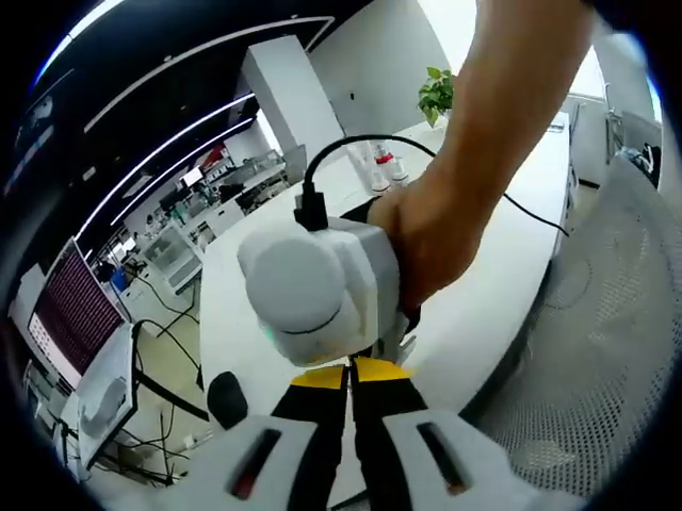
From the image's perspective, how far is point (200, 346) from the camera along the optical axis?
384 mm

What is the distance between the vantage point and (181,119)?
2.985m

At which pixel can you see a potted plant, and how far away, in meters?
(437, 94), 0.812 meters

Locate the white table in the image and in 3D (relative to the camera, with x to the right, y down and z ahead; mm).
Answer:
(501, 266), at (224, 15, 264)

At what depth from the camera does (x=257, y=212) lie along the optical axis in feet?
3.469

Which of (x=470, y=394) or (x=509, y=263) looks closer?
(x=470, y=394)

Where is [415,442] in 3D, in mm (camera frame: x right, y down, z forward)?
(19, 51, 43)

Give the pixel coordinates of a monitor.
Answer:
(69, 314)

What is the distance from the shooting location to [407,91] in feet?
7.311

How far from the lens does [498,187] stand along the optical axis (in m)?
0.093

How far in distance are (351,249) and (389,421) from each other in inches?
2.74

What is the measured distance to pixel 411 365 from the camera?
221 mm

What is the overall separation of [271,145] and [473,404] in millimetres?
6371

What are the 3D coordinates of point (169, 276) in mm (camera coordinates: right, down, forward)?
(-1527, 176, 1531)

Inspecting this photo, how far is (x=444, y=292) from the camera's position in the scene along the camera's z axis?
0.280 m

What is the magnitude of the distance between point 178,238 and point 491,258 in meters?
2.026

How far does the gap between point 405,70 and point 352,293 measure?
10.250ft

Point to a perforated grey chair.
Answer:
[607, 319]

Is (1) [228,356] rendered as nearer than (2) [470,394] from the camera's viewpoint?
No

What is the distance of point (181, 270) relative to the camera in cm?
158.0

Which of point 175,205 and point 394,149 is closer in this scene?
point 394,149

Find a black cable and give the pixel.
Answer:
[347, 139]
